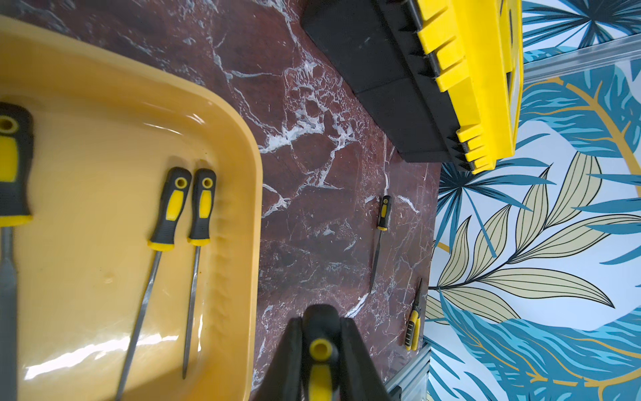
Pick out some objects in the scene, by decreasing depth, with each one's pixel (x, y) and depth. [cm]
- yellow handled pliers: [413, 330]; 54.5 cm
- black and yellow toolbox: [442, 80]; 23.6 cm
- yellow plastic tray: [109, 128]; 15.4 cm

